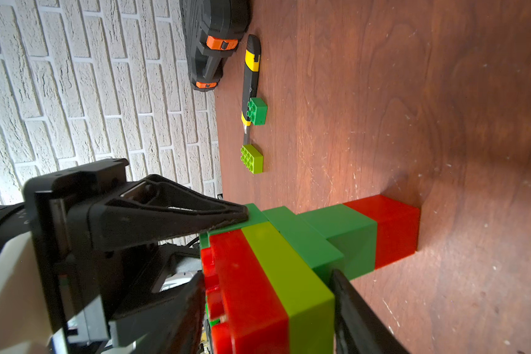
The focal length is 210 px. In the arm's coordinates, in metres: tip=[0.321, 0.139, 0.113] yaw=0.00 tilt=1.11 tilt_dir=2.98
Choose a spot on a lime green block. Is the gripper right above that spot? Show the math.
Lime green block: pixel (272, 262)
Where the gripper would land: (365, 242)
Offset right in the picture ~ -0.001 m
Offset up in the picture ~ 0.011 m (measured in the arm's xy plane; from this camera angle, the point appears below the landing spot)
Picture right, in the arm's axes = (cos(yaw), sin(yaw)) = (cos(0.00), sin(0.00)) = (1.000, 0.000)
Picture up, in the arm's axes = (-sin(yaw), cos(yaw)) = (0.000, 1.000)
Move = offset right * picture right + offset up * picture up = -0.001 * (1.000, 0.000) + 0.011 * (0.000, 1.000) = (-0.001, 0.011) m
New position = tip + move = (0.321, 0.139) + (-0.001, 0.011) = (0.320, 0.150) m
Distance to move = sqrt((-0.001)**2 + 0.011**2) = 0.011 m
Lined up (within 0.02 m)? 0.011 < 0.02, so yes
